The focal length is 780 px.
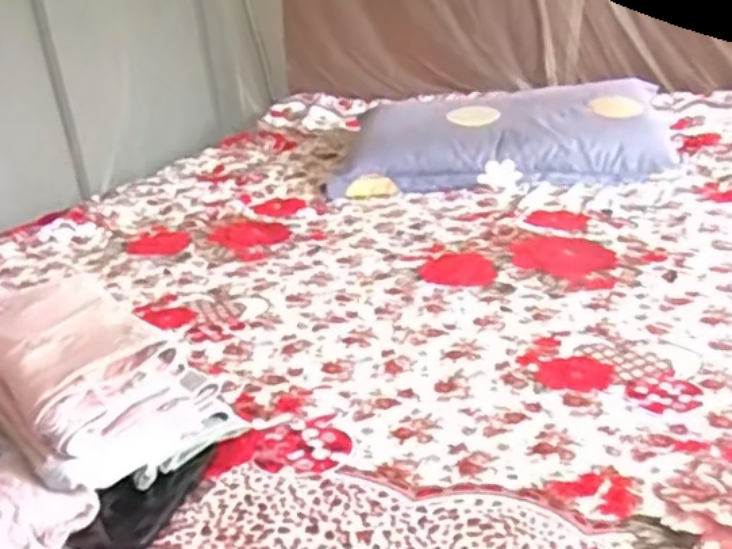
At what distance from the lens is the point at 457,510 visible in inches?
26.73

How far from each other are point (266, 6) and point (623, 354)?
1630mm

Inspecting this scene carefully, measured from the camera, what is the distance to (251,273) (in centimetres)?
122.4

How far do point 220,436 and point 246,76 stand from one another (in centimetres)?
163.7

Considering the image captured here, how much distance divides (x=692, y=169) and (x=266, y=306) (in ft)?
2.862

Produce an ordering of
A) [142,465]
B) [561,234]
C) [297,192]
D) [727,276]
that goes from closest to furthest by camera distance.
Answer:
1. [142,465]
2. [727,276]
3. [561,234]
4. [297,192]

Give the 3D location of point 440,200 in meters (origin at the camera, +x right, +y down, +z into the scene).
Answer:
(0.143, -0.140, 1.484)

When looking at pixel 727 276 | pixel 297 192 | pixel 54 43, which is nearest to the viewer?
pixel 727 276

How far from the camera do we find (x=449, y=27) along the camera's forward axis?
200.2 cm

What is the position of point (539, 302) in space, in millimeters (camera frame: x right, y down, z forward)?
(233, 37, 1044)

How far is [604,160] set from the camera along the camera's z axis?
1478mm

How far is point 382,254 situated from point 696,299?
473mm

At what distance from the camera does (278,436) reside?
806mm

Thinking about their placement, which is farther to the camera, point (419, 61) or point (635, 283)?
point (419, 61)

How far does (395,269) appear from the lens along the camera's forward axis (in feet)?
3.922

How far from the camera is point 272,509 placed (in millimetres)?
694

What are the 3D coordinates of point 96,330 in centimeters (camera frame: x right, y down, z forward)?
(-25.9, 5.4, 74.7)

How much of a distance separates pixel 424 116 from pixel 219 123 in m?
0.839

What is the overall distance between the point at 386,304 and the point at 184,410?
39.8 cm

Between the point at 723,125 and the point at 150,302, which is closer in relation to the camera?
the point at 150,302

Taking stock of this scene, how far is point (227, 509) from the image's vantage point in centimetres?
69.6

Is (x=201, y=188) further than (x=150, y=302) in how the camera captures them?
Yes

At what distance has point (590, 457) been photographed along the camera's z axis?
73.0 cm
